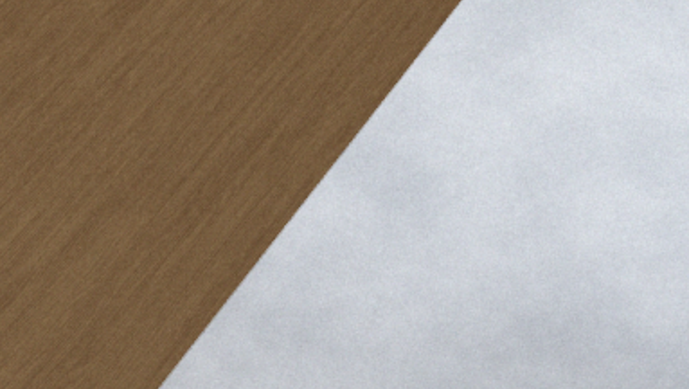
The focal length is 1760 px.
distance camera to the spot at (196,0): 230.3 cm
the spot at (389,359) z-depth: 72.2 cm
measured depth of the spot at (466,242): 76.4 cm
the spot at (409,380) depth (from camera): 71.4 cm
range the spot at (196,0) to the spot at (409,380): 163.8 cm
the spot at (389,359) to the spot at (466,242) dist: 7.1 cm
